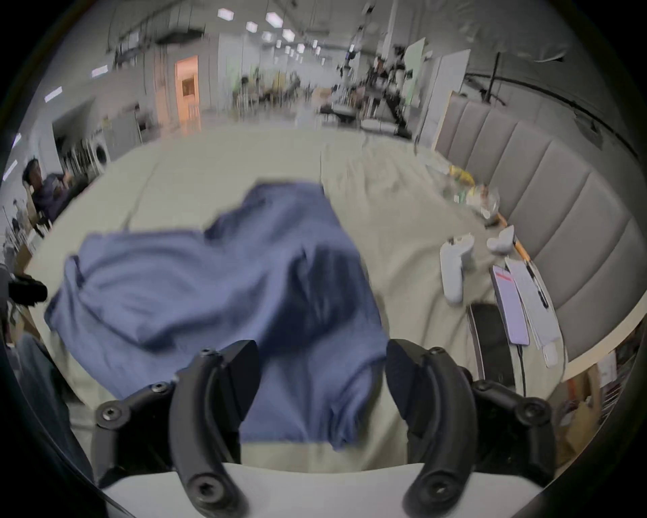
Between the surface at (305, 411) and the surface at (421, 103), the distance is 404.7 centimeters.
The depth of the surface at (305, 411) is 14.3 centimeters.
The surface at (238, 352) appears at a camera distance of 8.8 centimeters.
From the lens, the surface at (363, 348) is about 18.8 centimeters away.
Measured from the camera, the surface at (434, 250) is 30.5 centimeters away.
